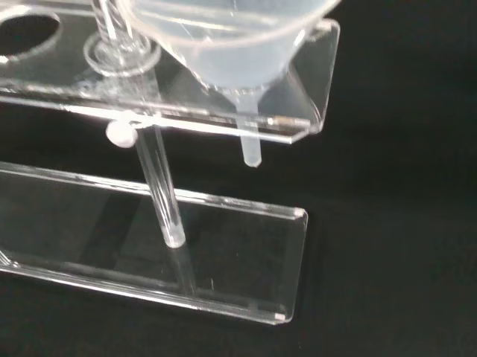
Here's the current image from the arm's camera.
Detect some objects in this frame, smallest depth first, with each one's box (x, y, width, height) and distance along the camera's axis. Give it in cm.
- translucent plastic funnel: [119, 0, 221, 93]; 15.5 cm
- clear glass tube: [92, 0, 45, 47]; 20.5 cm
- clear glass tube: [136, 126, 50, 122]; 26.4 cm
- clear acrylic rack: [0, 0, 339, 324]; 35.7 cm

